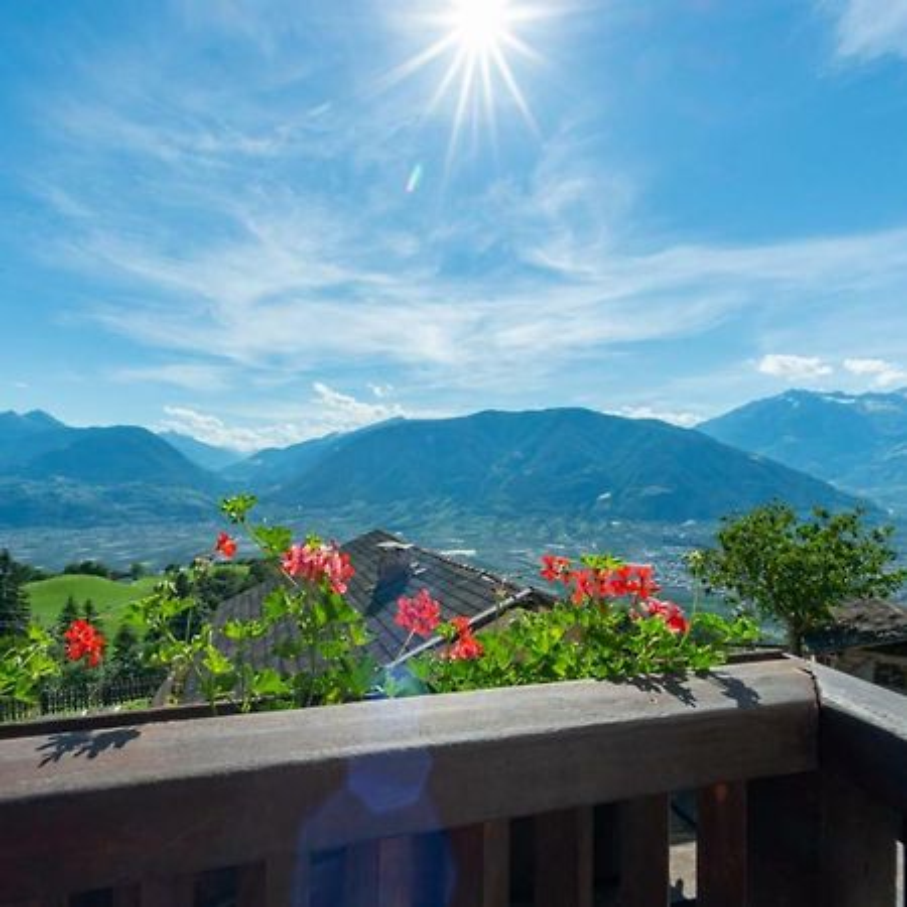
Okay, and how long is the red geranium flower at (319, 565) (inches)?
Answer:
about 3.9 in
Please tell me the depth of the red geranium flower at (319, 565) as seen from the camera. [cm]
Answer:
about 137.1 cm
